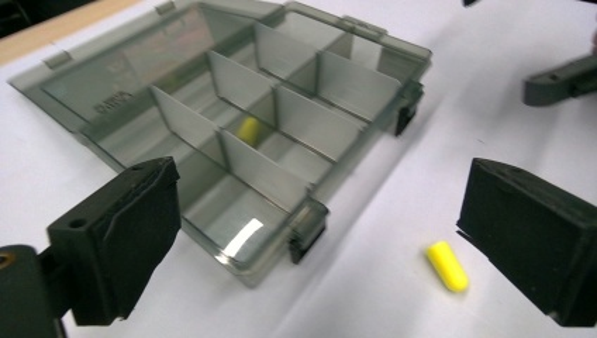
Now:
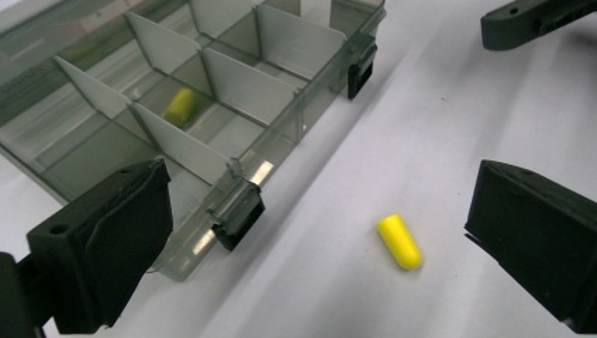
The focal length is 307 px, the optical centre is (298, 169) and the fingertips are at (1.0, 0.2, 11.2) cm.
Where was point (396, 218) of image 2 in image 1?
[444, 244]
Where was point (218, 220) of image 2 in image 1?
[296, 236]
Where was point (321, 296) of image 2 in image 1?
[377, 310]
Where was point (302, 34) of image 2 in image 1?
[358, 78]
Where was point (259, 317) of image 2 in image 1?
[323, 325]
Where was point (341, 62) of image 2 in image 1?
[394, 105]
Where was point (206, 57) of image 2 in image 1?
[278, 93]
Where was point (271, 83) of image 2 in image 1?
[335, 119]
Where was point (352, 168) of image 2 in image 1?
[400, 198]
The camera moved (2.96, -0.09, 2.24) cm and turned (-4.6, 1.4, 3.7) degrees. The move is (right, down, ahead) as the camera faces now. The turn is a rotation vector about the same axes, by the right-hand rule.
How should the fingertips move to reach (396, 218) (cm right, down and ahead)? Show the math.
Match in image 1: (444, 244)
Lens distortion: small
With the camera's turn undone = (444, 244) rotated by (4.6, -1.4, -3.7) degrees = (436, 209)
Disparity in x = 436 − 396 = 40 px
Pixels from centre = 436 − 298 = 138 px
Depth = (focal length × move right − pixels from centre × move ahead) / disparity = (307 × 2.96 − 138 × 2.24) / 40 = (908.72 − 309.12) / 40 = 599.6 / 40 = 15.0 cm
Right of the camera = (x − centre x) × depth / focal length = (396 − 298) × 15.0 / 307 = 4.8 cm
Down from the camera = (y − centre y) × depth / focal length = (218 − 169) × 15.0 / 307 = 2.4 cm
From the fingertips = (right, down, depth) − fingertips = (4.8, 2.4, 15.0) − (1.0, 0.2, 11.2) = (3.8, 2.2, 3.8) cm
Between the fingers? no
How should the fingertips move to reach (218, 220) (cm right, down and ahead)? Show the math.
Match in image 1: (296, 236)
Lens distortion: small
With the camera's turn undone = (296, 236) rotated by (4.6, -1.4, -3.7) degrees = (292, 211)
Disparity in x = 292 − 218 = 74 px
Pixels from centre = 292 − 298 = -6 px
Depth = (focal length × move right − pixels from centre × move ahead) / disparity = (307 × 2.96 − (-6) × 2.24) / 74 = (908.72 − (-13.44)) / 74 = 922.16 / 74 = 12.5 cm
Right of the camera = (x − centre x) × depth / focal length = (218 − 298) × 12.5 / 307 = -3.3 cm
Down from the camera = (y − centre y) × depth / focal length = (220 − 169) × 12.5 / 307 = 2.1 cm
From the fingertips = (right, down, depth) − fingertips = (-3.3, 2.1, 12.5) − (1.0, 0.2, 11.2) = (-4.3, 1.9, 1.3) cm
Between the fingers? no
